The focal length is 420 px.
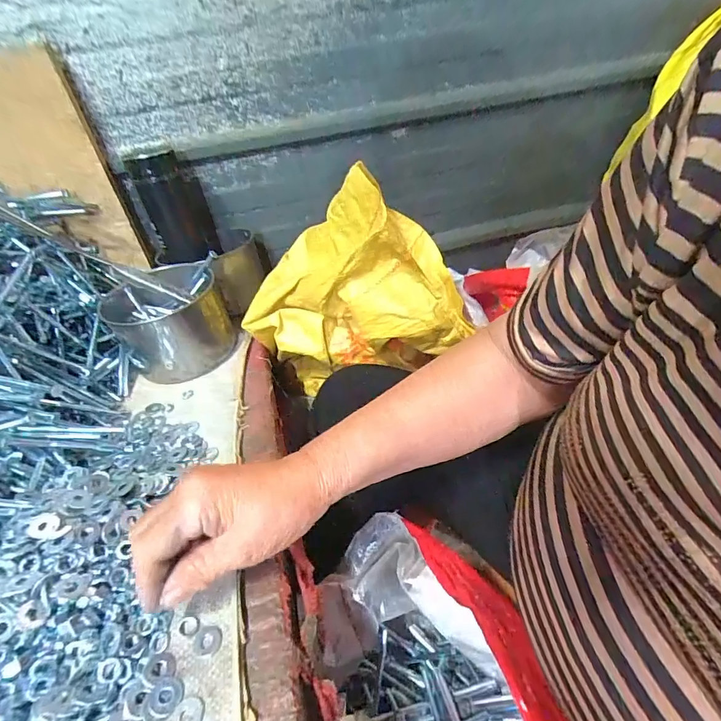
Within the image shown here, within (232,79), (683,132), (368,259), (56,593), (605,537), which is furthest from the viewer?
(232,79)

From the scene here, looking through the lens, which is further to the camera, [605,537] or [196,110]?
[196,110]

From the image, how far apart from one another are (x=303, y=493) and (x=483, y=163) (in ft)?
1.981

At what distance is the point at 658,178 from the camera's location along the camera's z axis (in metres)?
0.199

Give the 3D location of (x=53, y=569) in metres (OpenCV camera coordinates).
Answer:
(-0.213, 0.146, 0.290)

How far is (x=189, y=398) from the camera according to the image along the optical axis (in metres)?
0.474

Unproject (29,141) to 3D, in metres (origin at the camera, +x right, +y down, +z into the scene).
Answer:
(-0.386, -0.256, 0.487)

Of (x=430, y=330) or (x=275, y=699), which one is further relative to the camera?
(x=430, y=330)

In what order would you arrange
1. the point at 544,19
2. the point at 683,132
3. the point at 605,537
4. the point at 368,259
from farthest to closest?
the point at 544,19 → the point at 368,259 → the point at 605,537 → the point at 683,132

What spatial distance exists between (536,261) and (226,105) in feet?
1.841

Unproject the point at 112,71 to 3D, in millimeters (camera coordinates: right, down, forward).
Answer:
(-286, -334, 481)

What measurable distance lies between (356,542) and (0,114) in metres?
0.606

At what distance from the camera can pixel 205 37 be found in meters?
0.476

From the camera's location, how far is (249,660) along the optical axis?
0.268 meters

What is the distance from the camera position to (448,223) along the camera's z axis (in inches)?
28.82

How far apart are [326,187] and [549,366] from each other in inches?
18.57

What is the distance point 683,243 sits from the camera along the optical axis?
0.187 metres

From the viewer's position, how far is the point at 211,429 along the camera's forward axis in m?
0.433

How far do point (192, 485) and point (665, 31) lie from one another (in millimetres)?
842

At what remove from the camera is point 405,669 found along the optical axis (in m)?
0.426

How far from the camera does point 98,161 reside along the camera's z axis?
512 mm

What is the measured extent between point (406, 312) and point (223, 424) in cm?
22.7

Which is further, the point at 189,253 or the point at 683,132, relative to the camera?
the point at 189,253
